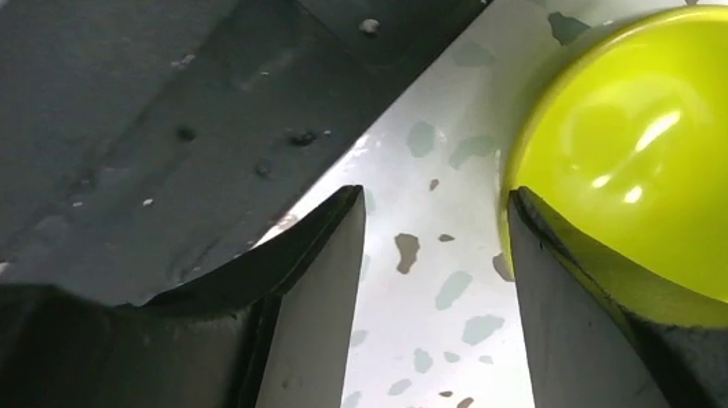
To grasp the black base rail at pixel <265, 2>, the jaws have to slide left.
The camera's distance to the black base rail at pixel <265, 2> comes out to 7 in.
